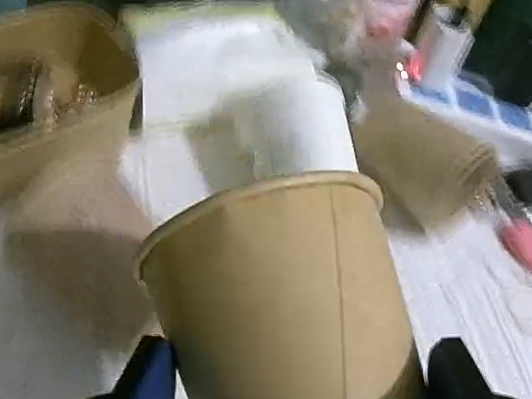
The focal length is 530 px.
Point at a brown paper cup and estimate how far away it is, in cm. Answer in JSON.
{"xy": [272, 285], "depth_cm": 11.4}
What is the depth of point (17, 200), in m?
0.29
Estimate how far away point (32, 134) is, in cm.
25.3
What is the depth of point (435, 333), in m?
0.31
